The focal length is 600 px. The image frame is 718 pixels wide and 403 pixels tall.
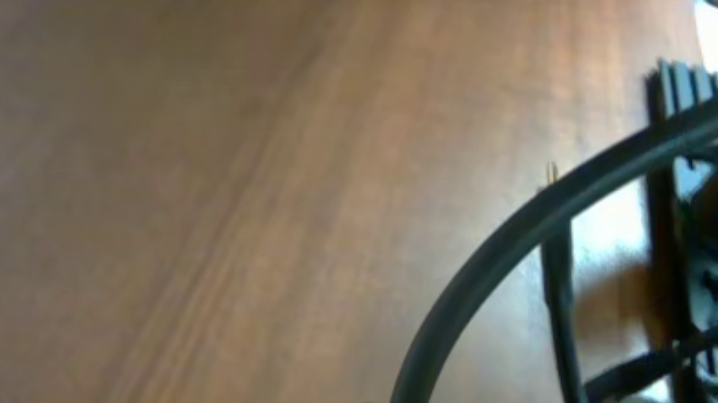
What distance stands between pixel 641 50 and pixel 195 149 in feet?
1.479

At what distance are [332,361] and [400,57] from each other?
30.7 centimetres

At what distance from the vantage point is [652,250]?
0.446 metres

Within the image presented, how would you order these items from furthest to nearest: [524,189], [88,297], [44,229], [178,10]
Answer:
[178,10]
[524,189]
[44,229]
[88,297]

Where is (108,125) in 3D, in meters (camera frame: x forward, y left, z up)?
(0.501, 0.200, 0.061)

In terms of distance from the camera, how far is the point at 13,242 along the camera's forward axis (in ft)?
1.417

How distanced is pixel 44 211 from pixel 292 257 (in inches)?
7.16

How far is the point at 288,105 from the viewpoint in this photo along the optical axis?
523 mm

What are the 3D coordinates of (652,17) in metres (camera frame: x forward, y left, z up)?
(0.632, -0.322, 0.202)

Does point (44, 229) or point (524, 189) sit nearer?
point (44, 229)

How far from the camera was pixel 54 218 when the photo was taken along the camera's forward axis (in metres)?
0.445

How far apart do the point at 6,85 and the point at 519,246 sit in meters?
0.550

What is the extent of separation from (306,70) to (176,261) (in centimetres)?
21.8

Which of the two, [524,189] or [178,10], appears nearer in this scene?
[524,189]

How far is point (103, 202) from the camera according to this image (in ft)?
1.493

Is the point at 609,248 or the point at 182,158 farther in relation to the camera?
the point at 182,158

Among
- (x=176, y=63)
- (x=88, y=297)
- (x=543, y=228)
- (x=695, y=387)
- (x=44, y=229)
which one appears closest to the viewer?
(x=543, y=228)

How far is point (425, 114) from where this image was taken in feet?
1.719

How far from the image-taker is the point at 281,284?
0.418 metres

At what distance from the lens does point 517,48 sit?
1.922ft

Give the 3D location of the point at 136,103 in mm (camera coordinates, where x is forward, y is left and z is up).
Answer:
(516, 184, 81)

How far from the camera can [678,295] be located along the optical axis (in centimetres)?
41.0

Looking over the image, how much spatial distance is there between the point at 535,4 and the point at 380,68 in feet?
0.676
